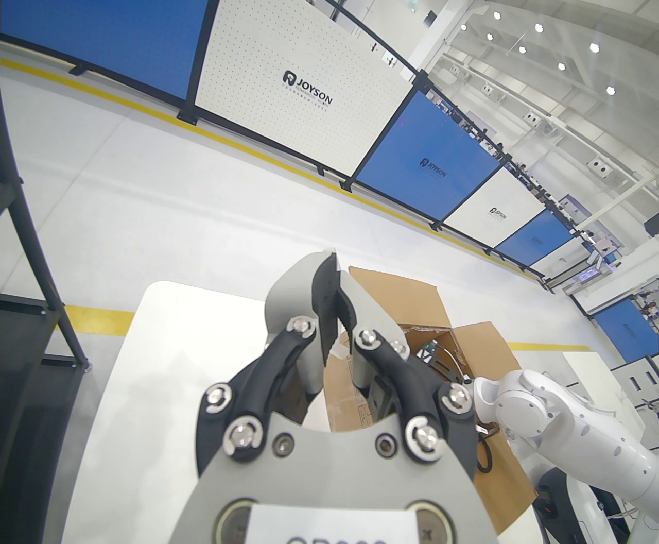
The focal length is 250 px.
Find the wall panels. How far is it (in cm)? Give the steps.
Pixel: (304, 97)
Endpoints: (210, 34), (389, 119)
Span in the image = √((389 - 210)² + (119 - 34)²) = 198 px
Physical span ≈ 142.5 cm
Distance = focal length · physical span / span in the image = 250 · 142.5 / 198 = 179.9 cm
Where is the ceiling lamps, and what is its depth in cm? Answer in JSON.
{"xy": [523, 49], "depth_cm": 394.7}
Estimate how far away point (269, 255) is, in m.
1.48
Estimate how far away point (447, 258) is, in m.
2.76
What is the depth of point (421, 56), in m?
3.30
